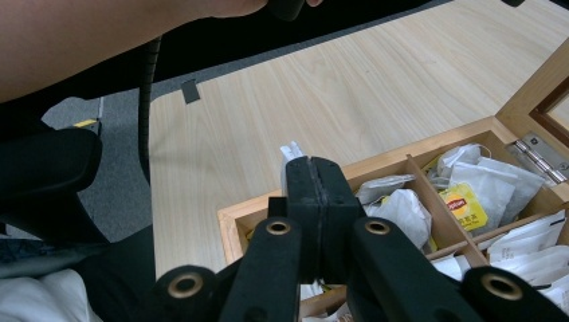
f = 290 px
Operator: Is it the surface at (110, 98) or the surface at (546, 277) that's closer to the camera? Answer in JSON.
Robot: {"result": "surface at (546, 277)"}
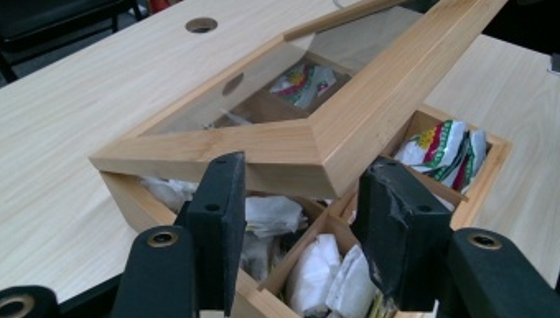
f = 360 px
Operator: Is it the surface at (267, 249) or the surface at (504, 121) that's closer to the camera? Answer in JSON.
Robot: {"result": "surface at (267, 249)"}
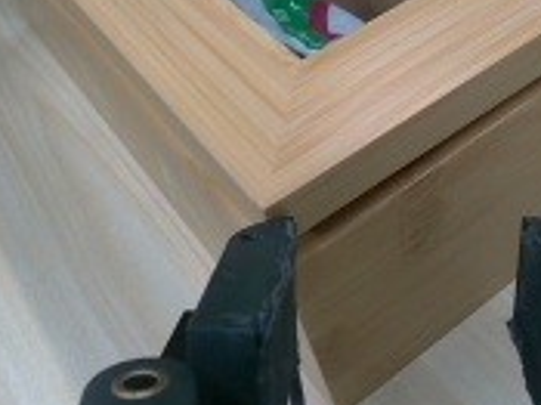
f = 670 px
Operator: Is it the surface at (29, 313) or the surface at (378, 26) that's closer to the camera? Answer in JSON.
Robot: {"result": "surface at (378, 26)"}
